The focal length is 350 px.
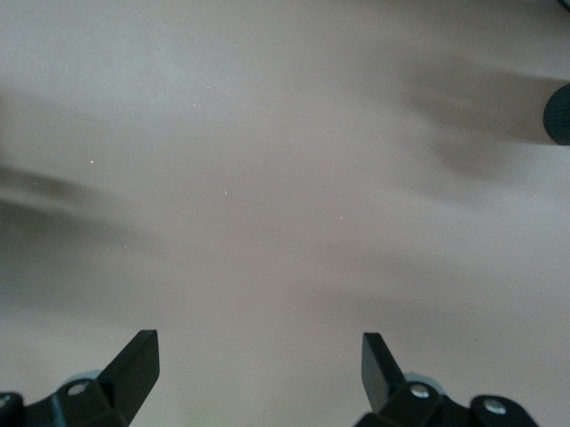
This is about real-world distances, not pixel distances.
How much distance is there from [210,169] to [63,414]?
0.481 meters

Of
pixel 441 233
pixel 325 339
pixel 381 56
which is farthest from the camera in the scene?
pixel 325 339

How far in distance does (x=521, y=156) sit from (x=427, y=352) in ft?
1.194

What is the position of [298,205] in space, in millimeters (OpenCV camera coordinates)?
(22, -12, 564)

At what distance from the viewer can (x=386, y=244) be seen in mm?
574

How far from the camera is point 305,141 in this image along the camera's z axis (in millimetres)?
545

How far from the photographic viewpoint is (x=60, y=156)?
1.825ft

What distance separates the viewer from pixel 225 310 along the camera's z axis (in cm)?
60.1

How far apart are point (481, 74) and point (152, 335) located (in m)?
0.580

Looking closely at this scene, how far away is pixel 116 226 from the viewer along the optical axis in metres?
0.576

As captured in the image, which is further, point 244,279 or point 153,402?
point 153,402

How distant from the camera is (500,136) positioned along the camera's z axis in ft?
1.765

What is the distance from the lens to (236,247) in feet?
1.899

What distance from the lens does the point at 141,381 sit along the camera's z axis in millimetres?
134

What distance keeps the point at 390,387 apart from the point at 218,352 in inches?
22.02

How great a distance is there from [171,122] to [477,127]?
0.479 metres

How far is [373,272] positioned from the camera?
1.912ft

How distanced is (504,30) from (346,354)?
575 mm

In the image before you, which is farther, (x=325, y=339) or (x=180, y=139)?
(x=325, y=339)

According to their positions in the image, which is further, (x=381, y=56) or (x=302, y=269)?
(x=302, y=269)

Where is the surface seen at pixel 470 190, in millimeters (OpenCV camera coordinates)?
(299, -37, 554)

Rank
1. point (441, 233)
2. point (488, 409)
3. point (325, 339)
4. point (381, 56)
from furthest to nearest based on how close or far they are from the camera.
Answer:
point (325, 339) → point (441, 233) → point (381, 56) → point (488, 409)

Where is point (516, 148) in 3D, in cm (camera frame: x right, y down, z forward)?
(36.5, -10.3, 54.1)
